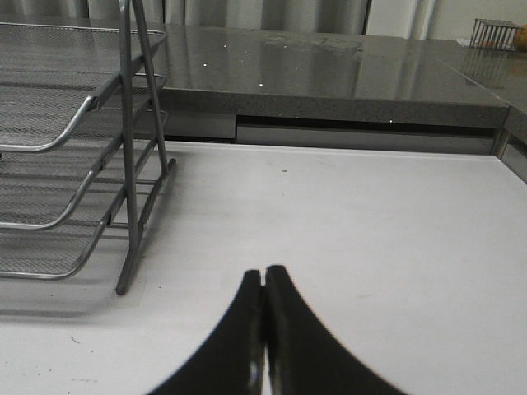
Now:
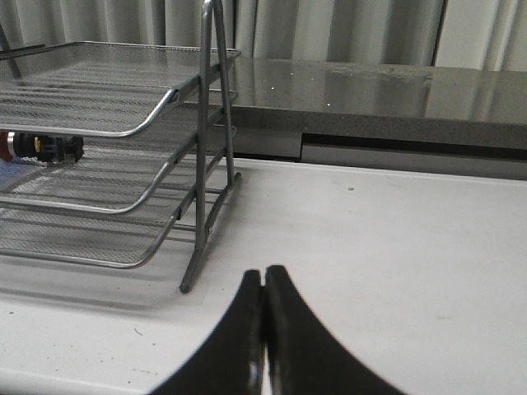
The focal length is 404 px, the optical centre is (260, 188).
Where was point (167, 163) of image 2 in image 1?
[91, 171]
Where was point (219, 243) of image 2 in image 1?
[155, 238]
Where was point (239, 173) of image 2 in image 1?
[173, 159]
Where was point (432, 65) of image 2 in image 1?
[363, 33]
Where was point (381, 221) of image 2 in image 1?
[312, 203]
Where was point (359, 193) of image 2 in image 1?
[292, 175]
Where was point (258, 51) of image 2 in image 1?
[191, 17]
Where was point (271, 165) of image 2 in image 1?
[207, 148]
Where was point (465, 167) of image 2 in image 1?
[390, 143]
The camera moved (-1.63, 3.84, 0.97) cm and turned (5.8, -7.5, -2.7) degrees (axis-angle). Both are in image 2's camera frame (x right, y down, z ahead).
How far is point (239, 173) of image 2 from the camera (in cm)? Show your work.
Match in image 1: (173, 159)
Lens distortion: small
Corrected for the turn = (173, 159) rotated by (-5.8, 7.5, 2.7) degrees = (228, 197)
Disparity in y = 197 - 173 = 24 px
Pixels from centre = 197 - 188 = 9 px
Depth = (focal length * move down - pixels from centre * move ahead) / disparity = (404 * 3.84 - 9 * 0.97) / 24 = (1551.36 - 8.73) / 24 = 1542.63 / 24 = 64.3 cm
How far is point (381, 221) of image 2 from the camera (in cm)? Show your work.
Match in image 1: (312, 203)
Lens distortion: small
Corrected for the turn = (312, 203) rotated by (-5.8, 7.5, 2.7) degrees = (366, 249)
Disparity in y = 249 - 221 = 28 px
Pixels from centre = 249 - 188 = 61 px
Depth = (focal length * move down - pixels from centre * move ahead) / disparity = (404 * 3.84 - 61 * 0.97) / 28 = (1551.36 - 59.17) / 28 = 1492.19 / 28 = 53.3 cm
